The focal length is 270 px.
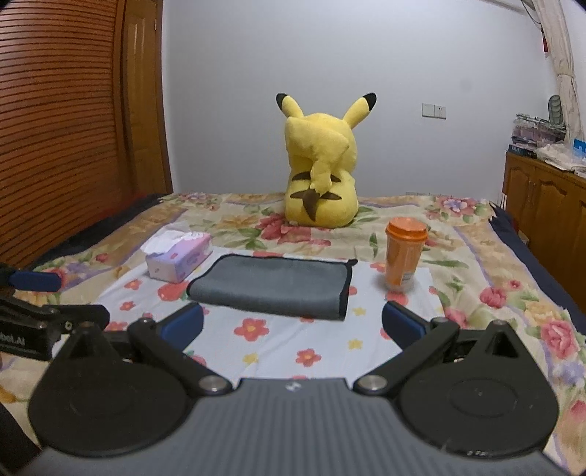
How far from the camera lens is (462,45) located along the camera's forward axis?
3.838 feet

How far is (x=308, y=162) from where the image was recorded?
78.9cm

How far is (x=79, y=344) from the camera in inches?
2.49

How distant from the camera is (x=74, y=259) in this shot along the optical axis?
575 mm

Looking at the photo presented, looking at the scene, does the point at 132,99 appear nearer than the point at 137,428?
No

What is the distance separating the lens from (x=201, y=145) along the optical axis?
6.128 feet

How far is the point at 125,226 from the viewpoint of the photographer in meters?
0.801

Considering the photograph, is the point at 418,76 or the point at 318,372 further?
the point at 418,76

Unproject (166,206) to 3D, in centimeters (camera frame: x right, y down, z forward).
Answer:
(-51.1, -13.6, 99.0)

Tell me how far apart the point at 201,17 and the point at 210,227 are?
1764mm

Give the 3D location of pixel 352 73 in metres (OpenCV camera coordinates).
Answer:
(0.362, -1.061, 1.457)

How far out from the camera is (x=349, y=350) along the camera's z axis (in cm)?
37.0

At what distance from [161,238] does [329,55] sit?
5.085 ft

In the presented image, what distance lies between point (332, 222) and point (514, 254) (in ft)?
1.919

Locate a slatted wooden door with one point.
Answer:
[73,128]

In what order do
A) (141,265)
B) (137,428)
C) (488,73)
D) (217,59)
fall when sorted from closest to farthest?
1. (137,428)
2. (141,265)
3. (488,73)
4. (217,59)

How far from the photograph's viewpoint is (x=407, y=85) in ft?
4.622

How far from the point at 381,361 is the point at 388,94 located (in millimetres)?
1636
